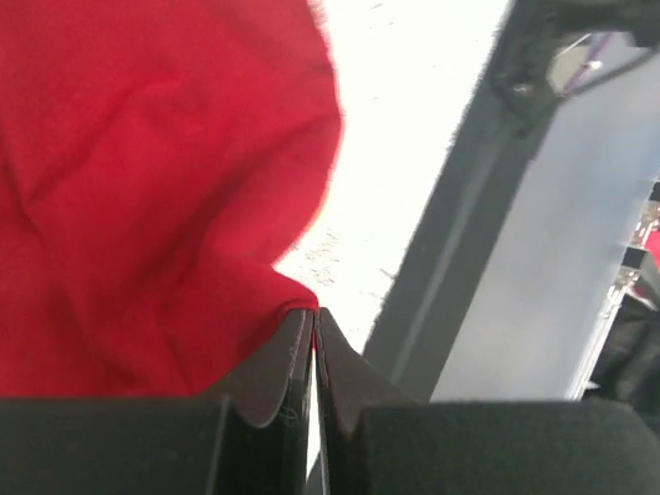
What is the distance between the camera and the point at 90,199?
195mm

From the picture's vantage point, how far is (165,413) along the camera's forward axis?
0.033 m

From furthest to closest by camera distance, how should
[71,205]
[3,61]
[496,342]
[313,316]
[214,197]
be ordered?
[496,342] > [214,197] > [71,205] > [3,61] > [313,316]

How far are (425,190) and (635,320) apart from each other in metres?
0.811

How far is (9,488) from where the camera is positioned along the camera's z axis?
2.9cm

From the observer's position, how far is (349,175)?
0.305m

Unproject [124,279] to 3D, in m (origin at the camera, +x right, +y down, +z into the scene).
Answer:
(-0.090, 0.014, 0.211)

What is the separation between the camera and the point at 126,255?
0.210 meters

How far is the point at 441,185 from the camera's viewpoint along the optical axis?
37.4 cm

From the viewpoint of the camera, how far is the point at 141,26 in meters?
0.200

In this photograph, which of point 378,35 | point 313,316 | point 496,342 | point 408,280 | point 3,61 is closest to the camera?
point 313,316

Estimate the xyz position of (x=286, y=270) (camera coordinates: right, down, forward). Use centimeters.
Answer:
(-2.6, 1.4, 29.0)

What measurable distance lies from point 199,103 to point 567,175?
16.96 inches

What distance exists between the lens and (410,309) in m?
0.391

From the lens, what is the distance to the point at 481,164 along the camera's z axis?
0.403m

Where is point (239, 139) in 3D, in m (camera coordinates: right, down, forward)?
(-0.045, -0.053, 0.239)

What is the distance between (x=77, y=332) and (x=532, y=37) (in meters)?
0.390

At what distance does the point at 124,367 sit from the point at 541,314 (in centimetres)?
50.3

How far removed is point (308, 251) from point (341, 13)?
0.136 m

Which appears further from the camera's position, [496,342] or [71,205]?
[496,342]

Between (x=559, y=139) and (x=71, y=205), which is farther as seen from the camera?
(x=559, y=139)

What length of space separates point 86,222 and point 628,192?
0.697m

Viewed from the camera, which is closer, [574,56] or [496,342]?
[574,56]
